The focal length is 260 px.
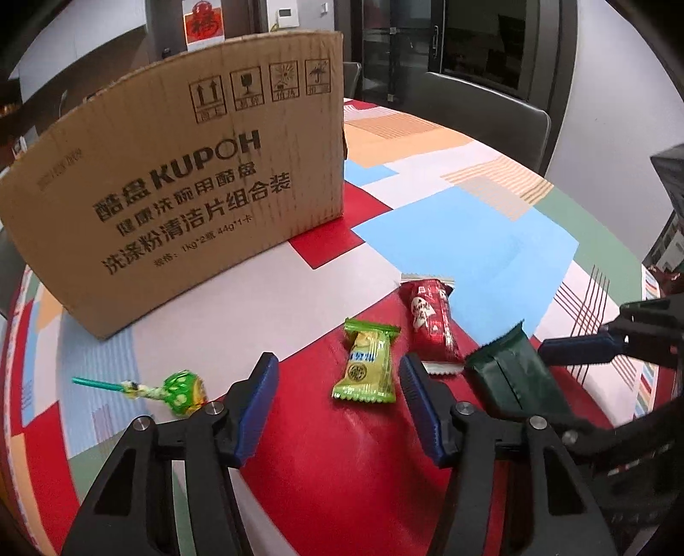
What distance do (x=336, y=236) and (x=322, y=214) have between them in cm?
2.0

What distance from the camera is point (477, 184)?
26.5 centimetres

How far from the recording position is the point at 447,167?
0.956ft

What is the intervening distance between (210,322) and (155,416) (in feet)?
0.238

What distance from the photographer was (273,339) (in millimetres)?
149

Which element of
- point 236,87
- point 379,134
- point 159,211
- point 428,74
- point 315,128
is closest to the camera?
point 236,87

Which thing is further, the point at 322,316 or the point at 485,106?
the point at 485,106

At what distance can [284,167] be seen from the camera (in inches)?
5.90

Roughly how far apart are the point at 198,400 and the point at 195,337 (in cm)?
5.2

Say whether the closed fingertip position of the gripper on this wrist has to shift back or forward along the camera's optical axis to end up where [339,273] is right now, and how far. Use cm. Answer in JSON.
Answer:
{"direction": "forward", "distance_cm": 4.9}

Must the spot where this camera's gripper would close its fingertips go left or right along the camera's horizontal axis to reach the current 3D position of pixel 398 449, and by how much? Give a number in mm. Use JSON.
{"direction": "right", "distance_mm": 29}

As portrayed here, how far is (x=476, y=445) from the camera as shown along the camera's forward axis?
0.187ft

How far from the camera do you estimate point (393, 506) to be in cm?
9.1

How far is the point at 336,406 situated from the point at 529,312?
0.148 metres

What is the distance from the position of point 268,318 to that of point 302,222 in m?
0.079

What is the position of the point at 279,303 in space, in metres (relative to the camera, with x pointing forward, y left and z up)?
(0.165, 0.038, -0.008)

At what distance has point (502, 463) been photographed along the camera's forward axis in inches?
3.82

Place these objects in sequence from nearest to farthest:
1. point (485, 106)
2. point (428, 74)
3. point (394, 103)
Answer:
point (485, 106)
point (428, 74)
point (394, 103)

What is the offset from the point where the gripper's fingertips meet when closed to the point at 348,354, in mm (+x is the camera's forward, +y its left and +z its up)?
(13, -6, -1)

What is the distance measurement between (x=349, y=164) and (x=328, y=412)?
0.879 ft

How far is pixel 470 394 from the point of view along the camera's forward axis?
0.124 meters

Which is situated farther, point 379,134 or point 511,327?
point 379,134

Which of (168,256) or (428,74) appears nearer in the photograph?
(168,256)

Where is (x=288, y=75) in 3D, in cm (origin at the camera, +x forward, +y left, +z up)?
(10.5, 2.7, 11.7)

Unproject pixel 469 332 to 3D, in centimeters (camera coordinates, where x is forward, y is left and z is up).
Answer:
(14.8, -8.1, -2.6)

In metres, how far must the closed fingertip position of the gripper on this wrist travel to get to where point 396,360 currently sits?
0.034

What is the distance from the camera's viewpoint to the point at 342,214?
0.726ft
